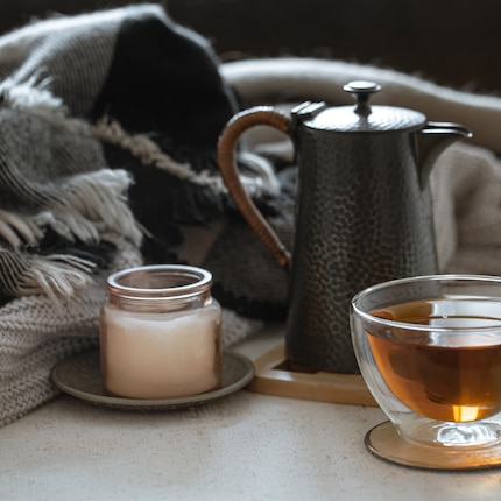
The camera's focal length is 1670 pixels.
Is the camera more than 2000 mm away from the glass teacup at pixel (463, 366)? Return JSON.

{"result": false}

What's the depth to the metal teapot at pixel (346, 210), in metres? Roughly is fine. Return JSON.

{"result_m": 1.05}

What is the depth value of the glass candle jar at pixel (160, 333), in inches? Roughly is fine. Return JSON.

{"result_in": 40}

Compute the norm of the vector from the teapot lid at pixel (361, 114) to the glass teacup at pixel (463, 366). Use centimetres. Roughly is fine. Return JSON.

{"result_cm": 21}

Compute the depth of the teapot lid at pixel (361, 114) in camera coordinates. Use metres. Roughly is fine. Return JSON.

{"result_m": 1.06}

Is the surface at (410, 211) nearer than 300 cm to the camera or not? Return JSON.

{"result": true}

